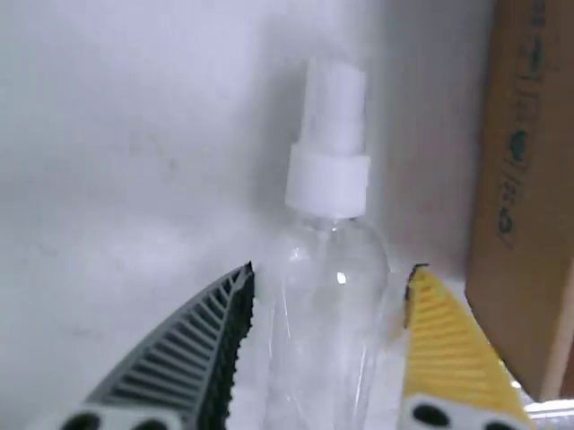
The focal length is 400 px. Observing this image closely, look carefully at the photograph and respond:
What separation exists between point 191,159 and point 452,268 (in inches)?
3.92

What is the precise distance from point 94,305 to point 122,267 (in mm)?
20

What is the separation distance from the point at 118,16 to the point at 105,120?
1.20 inches

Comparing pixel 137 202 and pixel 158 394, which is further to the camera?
pixel 137 202

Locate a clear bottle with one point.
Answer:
(327,305)

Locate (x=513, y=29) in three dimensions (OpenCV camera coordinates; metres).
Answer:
(0.059, -0.049, 0.106)

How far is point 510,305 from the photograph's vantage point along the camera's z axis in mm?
110

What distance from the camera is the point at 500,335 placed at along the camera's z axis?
0.376 ft

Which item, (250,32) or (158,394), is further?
(250,32)

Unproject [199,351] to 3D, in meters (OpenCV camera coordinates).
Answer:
(-0.021, 0.032, 0.094)

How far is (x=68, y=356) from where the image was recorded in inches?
6.34

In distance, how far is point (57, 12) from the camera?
116 mm

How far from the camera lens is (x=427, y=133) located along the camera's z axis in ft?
0.424

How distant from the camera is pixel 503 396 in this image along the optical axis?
0.271 feet

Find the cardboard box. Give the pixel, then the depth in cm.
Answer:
(529,179), 10.0 cm

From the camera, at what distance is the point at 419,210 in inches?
5.47

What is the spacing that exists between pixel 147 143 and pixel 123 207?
24 mm

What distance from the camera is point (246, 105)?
0.125 metres

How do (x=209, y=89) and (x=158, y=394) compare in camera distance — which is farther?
(x=209, y=89)
